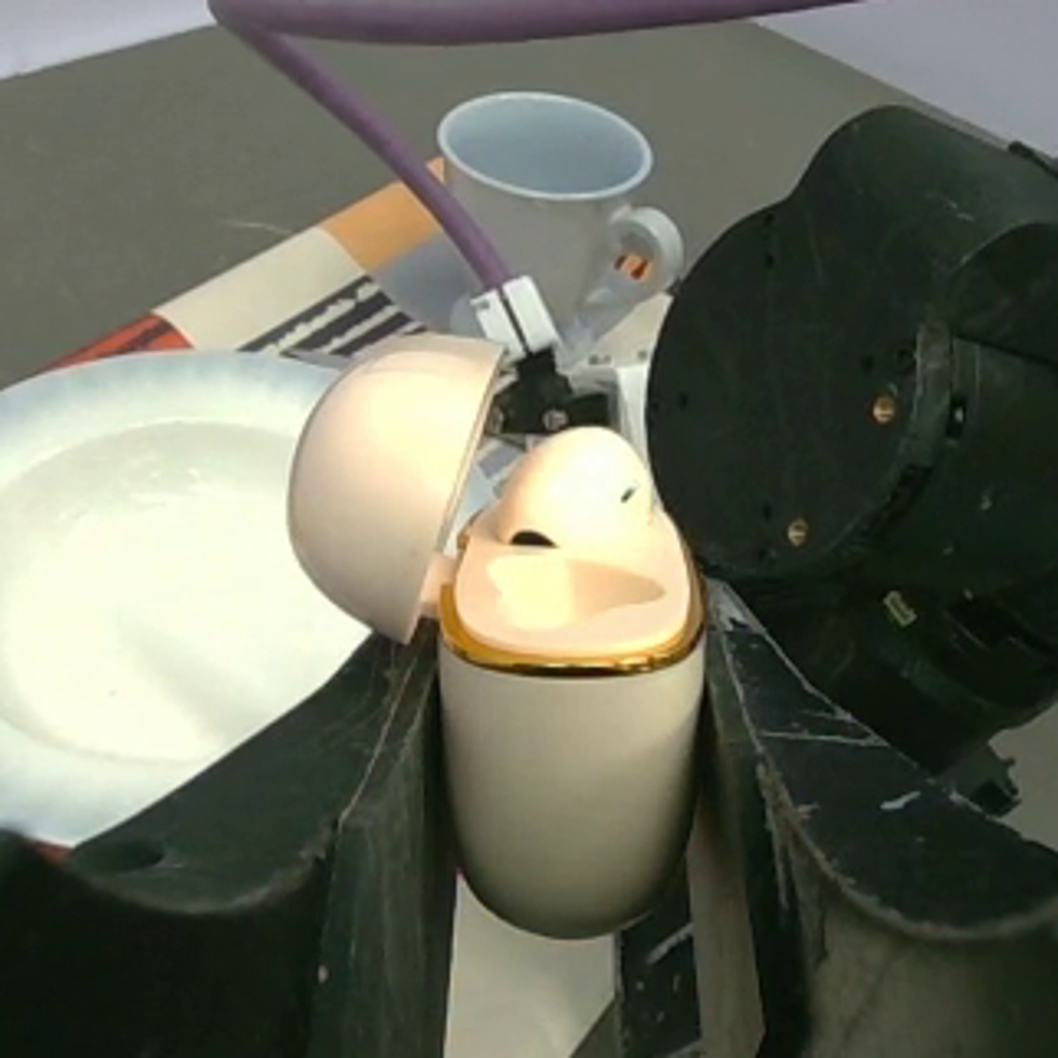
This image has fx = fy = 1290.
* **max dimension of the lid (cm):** 2.4
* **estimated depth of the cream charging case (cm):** 10.2
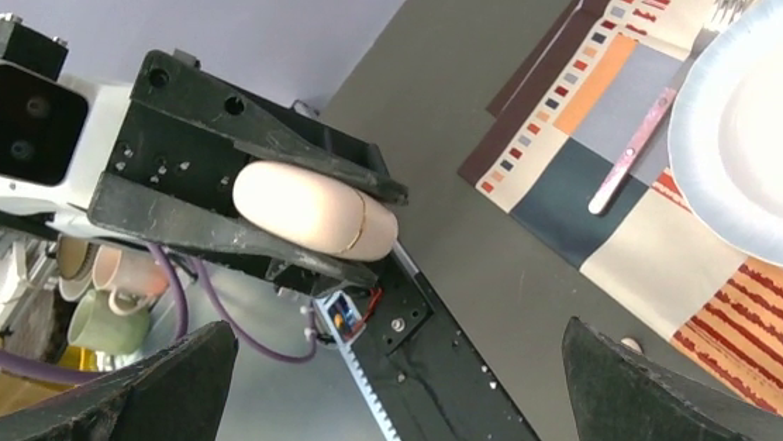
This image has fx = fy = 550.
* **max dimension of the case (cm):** 5.6
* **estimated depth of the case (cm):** 16.7
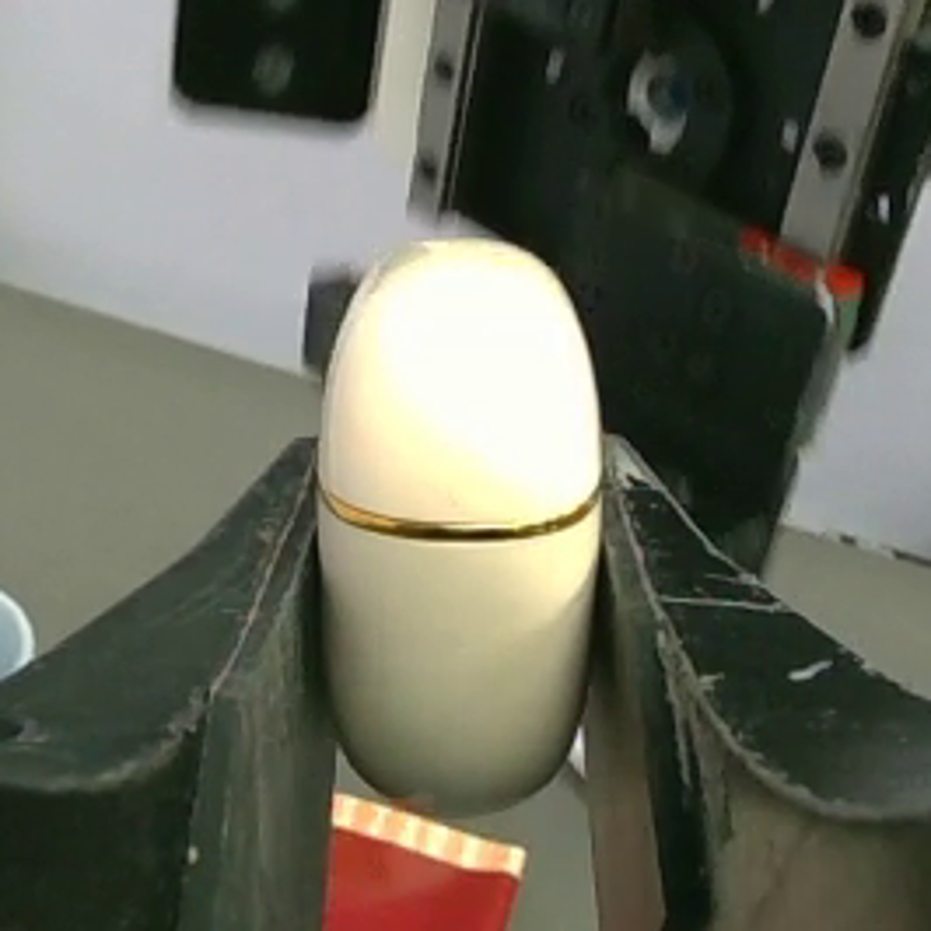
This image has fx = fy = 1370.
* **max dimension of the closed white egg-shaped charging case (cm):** 5.0
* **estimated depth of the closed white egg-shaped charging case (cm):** 11.0
